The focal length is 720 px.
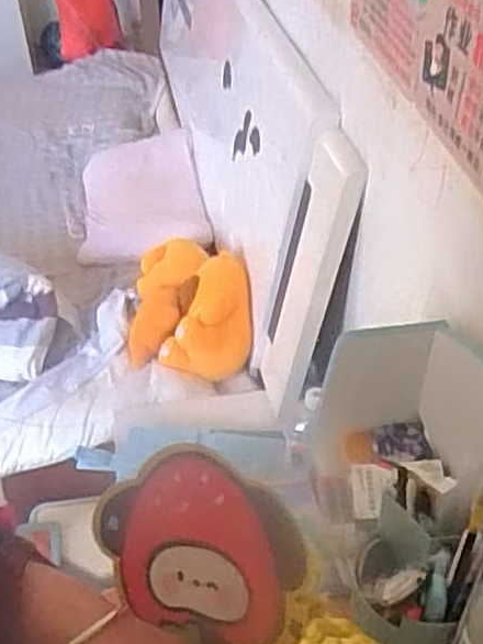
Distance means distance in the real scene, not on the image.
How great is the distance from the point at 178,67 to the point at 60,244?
98.7 cm

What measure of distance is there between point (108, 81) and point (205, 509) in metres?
2.127

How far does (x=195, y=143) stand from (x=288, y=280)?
78.8 cm

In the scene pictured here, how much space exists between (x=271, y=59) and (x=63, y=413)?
2.508 ft

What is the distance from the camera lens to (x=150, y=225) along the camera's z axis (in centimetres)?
176.7

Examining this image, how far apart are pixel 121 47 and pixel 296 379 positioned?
5.264 ft

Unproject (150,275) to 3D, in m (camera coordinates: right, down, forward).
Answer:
(-0.187, -0.094, 1.476)

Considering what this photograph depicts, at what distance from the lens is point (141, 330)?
1.401 m

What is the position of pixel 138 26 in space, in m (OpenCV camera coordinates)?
(-0.369, -1.036, 2.636)

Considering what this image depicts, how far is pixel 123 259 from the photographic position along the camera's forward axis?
1624 mm

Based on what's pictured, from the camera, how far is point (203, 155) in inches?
73.44

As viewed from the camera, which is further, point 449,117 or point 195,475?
point 449,117

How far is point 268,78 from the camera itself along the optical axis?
141.6 cm

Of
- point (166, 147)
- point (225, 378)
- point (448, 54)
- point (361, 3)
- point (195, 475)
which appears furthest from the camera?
point (166, 147)

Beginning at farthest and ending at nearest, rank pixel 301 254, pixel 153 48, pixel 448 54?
pixel 153 48
pixel 301 254
pixel 448 54

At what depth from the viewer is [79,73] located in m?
2.368

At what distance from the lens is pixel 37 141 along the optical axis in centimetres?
208.6

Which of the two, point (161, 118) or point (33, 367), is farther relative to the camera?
point (161, 118)

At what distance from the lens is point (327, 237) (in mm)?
1180

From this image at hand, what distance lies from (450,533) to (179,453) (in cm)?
28.9

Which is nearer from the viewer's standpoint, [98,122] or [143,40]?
[98,122]

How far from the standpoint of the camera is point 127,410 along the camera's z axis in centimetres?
130.0

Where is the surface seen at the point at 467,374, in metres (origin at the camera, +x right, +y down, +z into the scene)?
(0.225, 0.054, 0.732)
